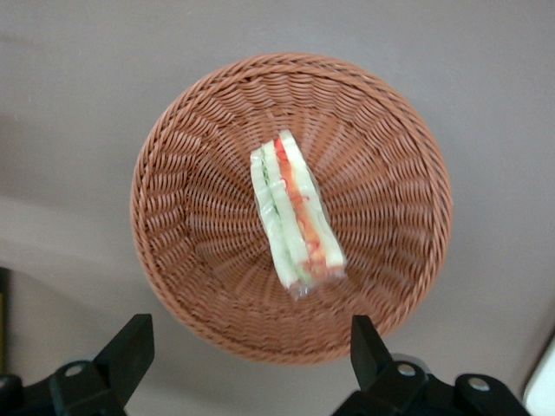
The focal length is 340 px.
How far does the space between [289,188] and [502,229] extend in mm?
234

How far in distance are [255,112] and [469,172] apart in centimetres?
22.0

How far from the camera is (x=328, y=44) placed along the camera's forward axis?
31.7 cm

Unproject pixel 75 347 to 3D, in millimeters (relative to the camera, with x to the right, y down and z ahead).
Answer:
(-259, 172, 425)

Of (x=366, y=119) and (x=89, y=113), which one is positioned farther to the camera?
(x=89, y=113)

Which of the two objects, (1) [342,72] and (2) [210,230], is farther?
(2) [210,230]

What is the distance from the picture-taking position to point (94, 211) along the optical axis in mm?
379

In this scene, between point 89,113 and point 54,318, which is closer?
point 89,113

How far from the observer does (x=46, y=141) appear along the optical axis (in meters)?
0.365

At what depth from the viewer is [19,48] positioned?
1.128 ft

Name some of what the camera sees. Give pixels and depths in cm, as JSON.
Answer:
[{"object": "sandwich", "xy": [295, 212], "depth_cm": 25.7}, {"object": "basket", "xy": [173, 173], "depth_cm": 33.3}]

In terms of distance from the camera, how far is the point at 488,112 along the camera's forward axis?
0.318 m

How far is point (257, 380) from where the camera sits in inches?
16.21

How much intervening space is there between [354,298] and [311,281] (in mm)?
141

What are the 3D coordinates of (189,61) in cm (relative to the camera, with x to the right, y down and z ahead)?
(-9.0, -14.9, 33.2)

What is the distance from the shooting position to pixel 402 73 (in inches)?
12.48

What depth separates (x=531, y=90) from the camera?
0.311 meters

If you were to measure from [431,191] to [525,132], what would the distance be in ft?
0.392
